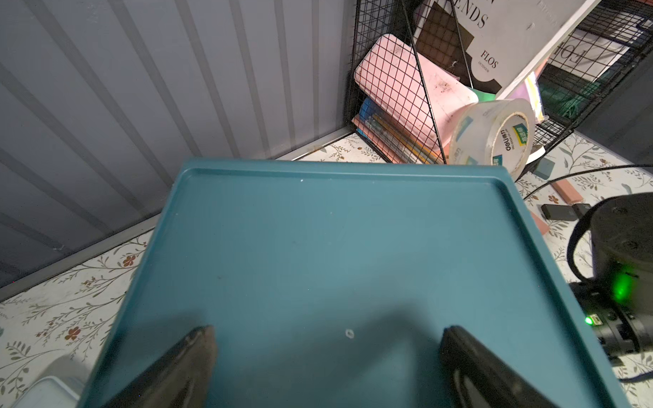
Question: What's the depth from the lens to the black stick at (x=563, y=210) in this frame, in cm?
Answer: 40

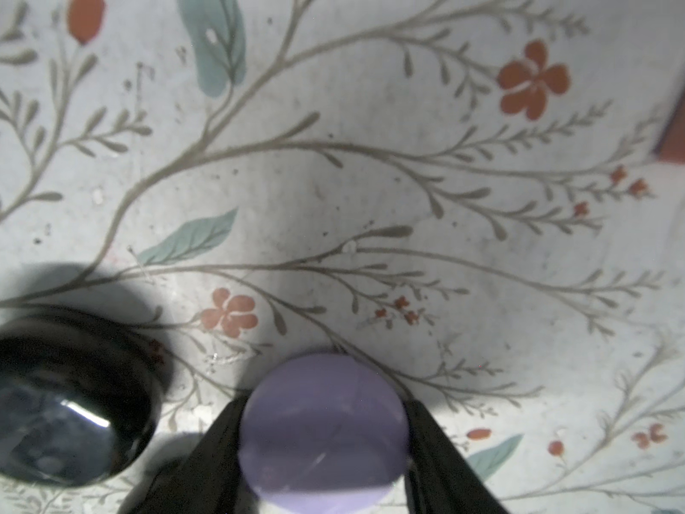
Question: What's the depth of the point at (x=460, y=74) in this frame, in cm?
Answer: 6

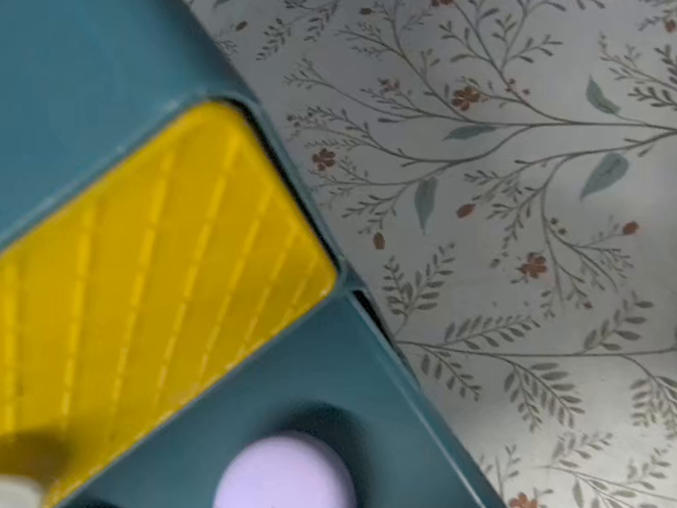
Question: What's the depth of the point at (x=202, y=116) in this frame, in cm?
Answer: 9

